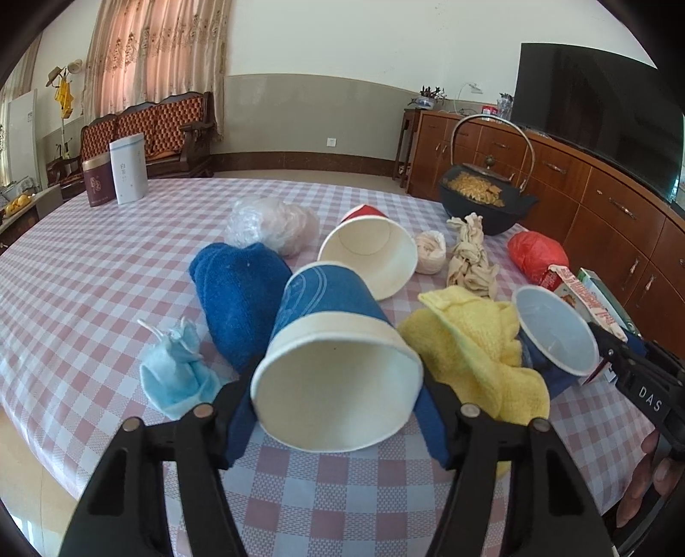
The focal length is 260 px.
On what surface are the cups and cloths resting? A table with a checkered tablecloth
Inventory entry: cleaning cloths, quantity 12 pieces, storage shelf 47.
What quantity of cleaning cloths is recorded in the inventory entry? 12 pieces
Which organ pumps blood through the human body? The heart pumps blood through the human body.
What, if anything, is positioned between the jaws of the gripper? A blue and white paper cup is between the jaws of the gripper.
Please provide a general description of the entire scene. The photo shows a room in which a table holds cups, crumpled cloths, plastic bags and a black container with a handle. A gripper is visible in the foreground. Behind the table are a wooden cabinet with a large dark screen, a wooden seat and a curtained window.
Estimate how far from the lens the blue paper cup @ x=330, y=326 is. Measure in cm. Roughly is fine. Around 8 centimeters.
